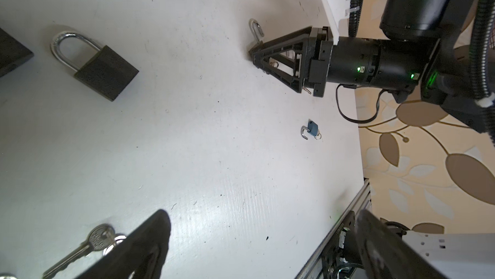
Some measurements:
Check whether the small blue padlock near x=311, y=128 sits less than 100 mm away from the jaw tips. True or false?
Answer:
false
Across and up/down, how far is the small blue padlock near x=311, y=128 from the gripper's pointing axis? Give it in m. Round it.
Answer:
right: 0.10, down: 0.11
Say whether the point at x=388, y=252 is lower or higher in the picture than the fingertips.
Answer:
lower
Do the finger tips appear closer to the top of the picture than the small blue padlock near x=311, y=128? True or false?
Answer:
false
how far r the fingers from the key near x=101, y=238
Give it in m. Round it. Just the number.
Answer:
0.14
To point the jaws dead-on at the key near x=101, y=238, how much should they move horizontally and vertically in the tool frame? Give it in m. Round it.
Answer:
left: 0.13, down: 0.06
